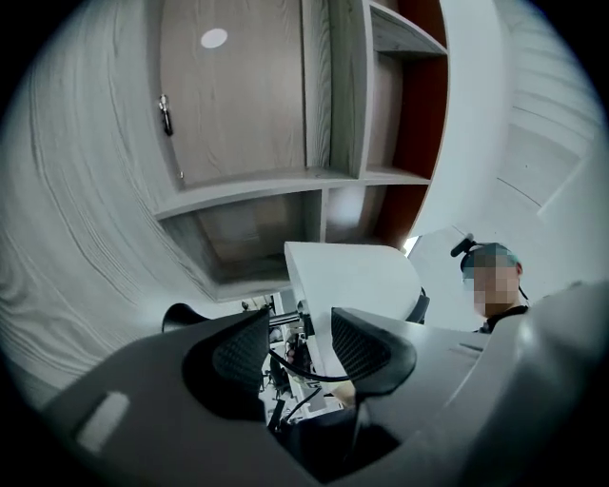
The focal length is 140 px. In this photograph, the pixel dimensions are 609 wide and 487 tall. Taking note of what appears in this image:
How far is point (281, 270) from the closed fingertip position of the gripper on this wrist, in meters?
0.297

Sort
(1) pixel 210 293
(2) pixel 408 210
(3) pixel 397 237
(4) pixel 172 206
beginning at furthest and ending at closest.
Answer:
(3) pixel 397 237 > (2) pixel 408 210 > (1) pixel 210 293 > (4) pixel 172 206

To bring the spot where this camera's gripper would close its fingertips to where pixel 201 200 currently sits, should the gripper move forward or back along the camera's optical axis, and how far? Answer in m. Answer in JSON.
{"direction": "forward", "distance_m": 0.064}

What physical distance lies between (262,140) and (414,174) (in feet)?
1.166

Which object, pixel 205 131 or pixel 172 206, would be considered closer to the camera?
pixel 172 206

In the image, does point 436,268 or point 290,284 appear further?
point 436,268

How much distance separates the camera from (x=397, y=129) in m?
0.284

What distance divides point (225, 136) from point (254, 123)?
6.1cm

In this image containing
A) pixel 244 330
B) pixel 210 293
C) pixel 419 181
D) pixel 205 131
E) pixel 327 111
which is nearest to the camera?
pixel 244 330

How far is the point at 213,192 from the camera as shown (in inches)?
7.70

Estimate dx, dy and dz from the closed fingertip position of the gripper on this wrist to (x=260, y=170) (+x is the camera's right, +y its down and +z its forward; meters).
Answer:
(-0.100, -0.205, 0.171)

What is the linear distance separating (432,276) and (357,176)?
226.3 centimetres

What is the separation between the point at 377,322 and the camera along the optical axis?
6.4cm

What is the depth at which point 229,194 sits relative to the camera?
182mm

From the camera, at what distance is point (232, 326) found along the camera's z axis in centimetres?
6.0

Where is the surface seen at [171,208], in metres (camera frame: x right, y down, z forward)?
(-0.192, -0.048, 0.163)

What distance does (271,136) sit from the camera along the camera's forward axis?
24.6cm

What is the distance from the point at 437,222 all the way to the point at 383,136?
65.7cm

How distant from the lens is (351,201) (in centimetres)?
39.2

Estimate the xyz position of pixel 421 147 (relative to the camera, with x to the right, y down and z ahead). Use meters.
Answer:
(0.277, -0.222, 0.246)

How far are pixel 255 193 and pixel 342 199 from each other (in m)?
0.262

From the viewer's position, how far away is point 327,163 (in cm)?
29.5

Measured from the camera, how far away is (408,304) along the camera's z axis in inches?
4.89

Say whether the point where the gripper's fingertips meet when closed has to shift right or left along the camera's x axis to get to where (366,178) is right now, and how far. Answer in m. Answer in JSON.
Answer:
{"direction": "right", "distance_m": 0.102}

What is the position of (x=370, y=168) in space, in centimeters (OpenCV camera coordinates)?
(15.3, -16.7, 29.0)

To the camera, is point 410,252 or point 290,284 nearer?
point 290,284

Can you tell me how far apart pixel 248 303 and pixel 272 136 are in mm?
2951
